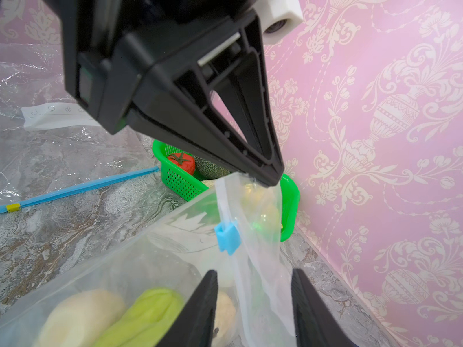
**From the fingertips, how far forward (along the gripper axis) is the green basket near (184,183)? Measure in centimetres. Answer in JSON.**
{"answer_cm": 31.8}

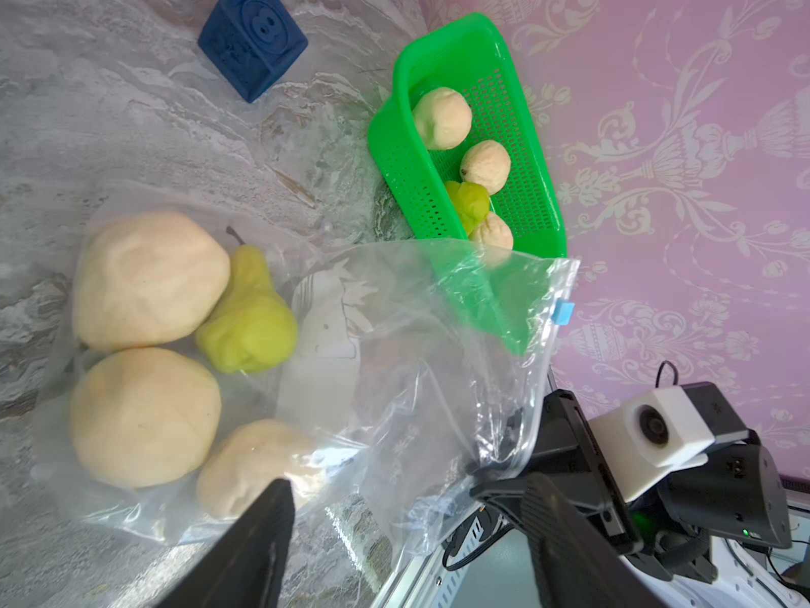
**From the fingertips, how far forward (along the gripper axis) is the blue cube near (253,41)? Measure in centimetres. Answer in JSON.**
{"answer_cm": 25.8}

